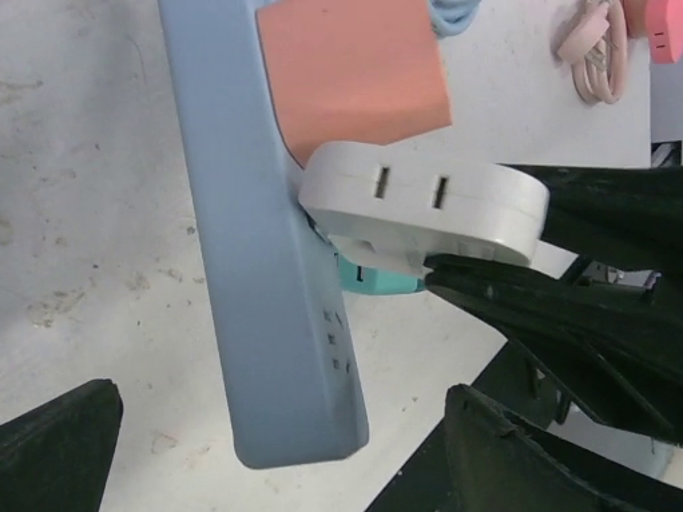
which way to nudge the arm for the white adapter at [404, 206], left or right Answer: right
